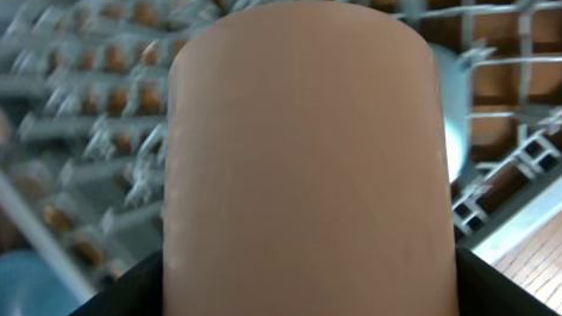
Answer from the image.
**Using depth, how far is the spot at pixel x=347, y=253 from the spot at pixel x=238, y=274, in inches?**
about 0.8 inches

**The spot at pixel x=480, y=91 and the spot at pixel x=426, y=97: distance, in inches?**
about 8.6 inches

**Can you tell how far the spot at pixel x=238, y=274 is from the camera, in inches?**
about 2.8 inches

